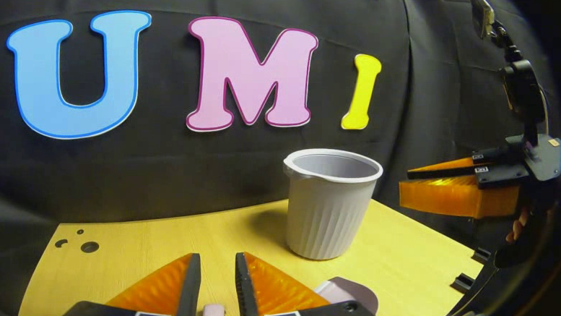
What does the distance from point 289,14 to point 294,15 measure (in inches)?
0.58

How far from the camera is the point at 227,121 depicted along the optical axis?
533 millimetres

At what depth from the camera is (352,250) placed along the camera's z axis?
1.777 ft

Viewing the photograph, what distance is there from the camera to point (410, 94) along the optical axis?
36.93 inches

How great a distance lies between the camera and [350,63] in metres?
0.689

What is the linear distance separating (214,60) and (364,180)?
42.4 cm

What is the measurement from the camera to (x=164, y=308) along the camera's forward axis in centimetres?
7.2

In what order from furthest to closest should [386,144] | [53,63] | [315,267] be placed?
[386,144]
[315,267]
[53,63]

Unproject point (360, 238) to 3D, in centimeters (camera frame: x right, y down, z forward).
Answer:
(23.9, 25.2, 59.2)

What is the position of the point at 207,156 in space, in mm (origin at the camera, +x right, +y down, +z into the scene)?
(-177, -4, 541)

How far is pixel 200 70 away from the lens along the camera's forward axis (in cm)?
45.2

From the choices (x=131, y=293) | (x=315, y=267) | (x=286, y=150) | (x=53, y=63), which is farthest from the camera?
(x=286, y=150)

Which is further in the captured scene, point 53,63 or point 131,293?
point 53,63

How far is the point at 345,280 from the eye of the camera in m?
0.421

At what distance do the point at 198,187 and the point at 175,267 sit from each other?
473mm

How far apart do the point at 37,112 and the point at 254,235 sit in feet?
2.032

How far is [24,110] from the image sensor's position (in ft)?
0.780

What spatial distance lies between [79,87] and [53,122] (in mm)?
106

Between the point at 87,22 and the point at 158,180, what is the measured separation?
455 mm

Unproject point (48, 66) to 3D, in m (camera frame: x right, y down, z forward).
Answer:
(-0.442, -0.213, 0.246)

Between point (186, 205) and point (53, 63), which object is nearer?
point (53, 63)

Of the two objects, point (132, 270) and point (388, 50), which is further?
point (388, 50)

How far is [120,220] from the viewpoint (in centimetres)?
47.5
